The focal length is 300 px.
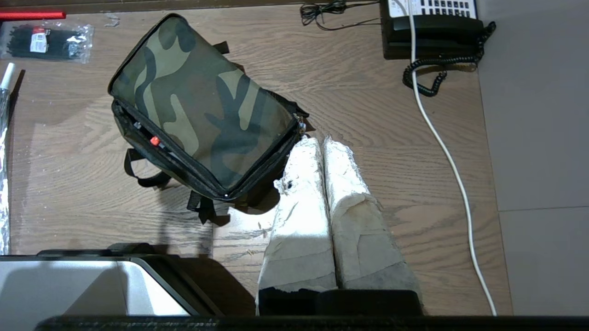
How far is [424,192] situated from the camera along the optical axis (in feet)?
2.11

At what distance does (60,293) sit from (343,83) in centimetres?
64.2

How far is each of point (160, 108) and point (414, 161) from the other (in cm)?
52.5

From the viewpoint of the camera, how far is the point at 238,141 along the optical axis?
0.50 metres

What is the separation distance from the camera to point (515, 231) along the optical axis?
0.58 m

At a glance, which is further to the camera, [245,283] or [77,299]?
[245,283]

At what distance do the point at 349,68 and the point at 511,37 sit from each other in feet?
1.06

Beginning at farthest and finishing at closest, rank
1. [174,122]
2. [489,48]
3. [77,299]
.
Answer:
[489,48], [174,122], [77,299]

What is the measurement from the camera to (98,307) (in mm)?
384

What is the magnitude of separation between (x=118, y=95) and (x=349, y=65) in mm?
494

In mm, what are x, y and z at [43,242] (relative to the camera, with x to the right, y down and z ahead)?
(-553, 162, 647)

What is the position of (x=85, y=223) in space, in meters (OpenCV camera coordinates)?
(-0.464, 0.121, 0.652)

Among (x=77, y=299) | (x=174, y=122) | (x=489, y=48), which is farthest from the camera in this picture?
(x=489, y=48)

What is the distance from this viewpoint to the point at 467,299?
1.991 ft

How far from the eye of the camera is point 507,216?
23.85 inches

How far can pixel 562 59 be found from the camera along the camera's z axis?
46.2 cm

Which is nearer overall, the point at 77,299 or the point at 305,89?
the point at 77,299

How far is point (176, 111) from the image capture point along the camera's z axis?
0.51m

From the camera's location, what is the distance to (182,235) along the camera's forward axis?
641mm

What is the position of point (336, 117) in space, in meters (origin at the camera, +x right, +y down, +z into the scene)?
(0.096, -0.118, 0.684)

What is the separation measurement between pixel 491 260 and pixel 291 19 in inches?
28.14

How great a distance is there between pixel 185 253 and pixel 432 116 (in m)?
0.63

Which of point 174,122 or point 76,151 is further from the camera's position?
point 76,151
